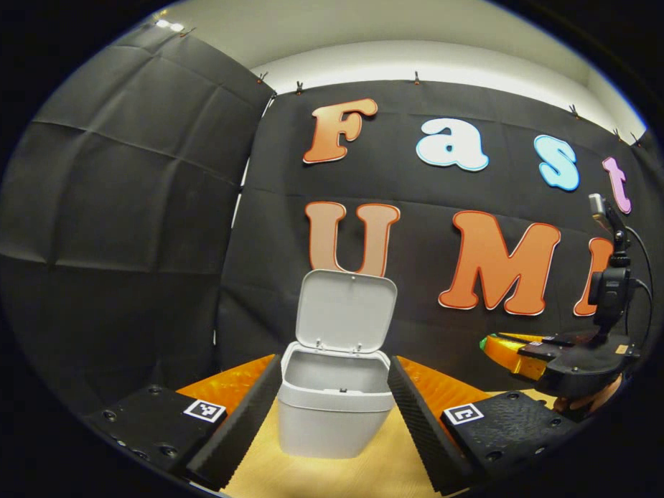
From the look of it, pixel column 393, row 115 is 72 centimetres from the camera.
In this image, the depth of the bin at column 336, row 410 is roughly 30 centimetres.
The camera is separated from pixel column 440, row 165 by 66 centimetres.
Pixel column 434, row 290 has a depth from the camera of 66 centimetres.
The distance from the camera to pixel column 441, row 279 is 65 centimetres.
Between pixel column 306, row 305 and pixel column 150, row 312, the one closer to the camera is pixel column 306, row 305.
